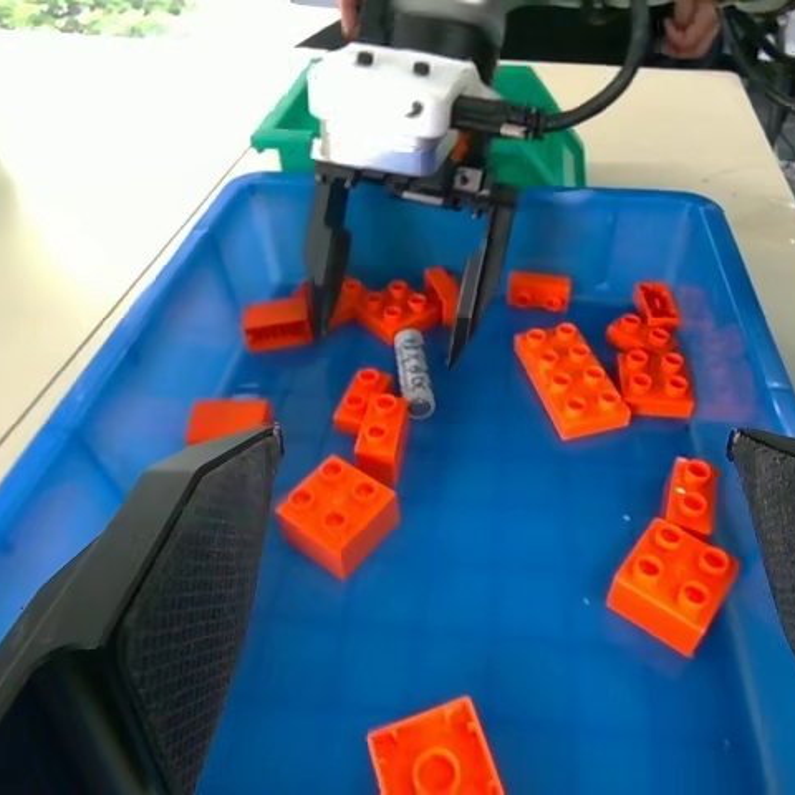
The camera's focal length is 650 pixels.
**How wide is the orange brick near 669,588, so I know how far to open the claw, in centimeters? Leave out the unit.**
2.9

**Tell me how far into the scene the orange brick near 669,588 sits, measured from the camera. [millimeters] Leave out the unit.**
198

